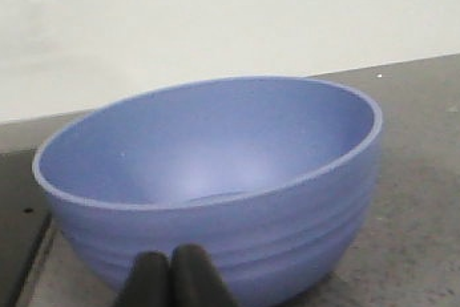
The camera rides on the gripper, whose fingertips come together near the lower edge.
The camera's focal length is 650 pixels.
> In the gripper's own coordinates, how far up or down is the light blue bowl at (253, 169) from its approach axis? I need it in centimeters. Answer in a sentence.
It's 7.6 cm down.
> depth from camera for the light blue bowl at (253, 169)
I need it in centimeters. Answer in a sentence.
It's roughly 34.7 cm from the lens.
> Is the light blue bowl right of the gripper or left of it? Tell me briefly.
Going by the photo, right.
